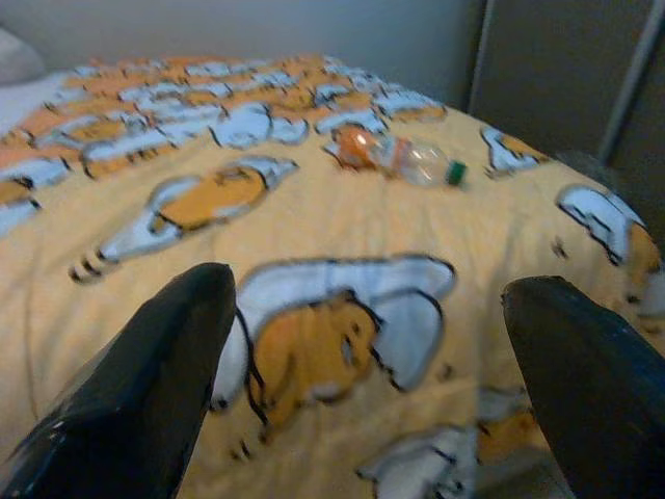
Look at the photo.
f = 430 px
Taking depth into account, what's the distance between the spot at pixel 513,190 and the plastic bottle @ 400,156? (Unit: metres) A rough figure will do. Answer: 0.16
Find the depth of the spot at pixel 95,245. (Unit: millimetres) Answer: 443
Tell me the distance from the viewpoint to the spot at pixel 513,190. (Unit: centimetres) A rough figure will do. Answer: 57
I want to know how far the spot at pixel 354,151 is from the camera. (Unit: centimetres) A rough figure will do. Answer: 59
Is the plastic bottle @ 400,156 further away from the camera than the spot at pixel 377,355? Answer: yes
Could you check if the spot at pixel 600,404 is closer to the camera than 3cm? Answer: no
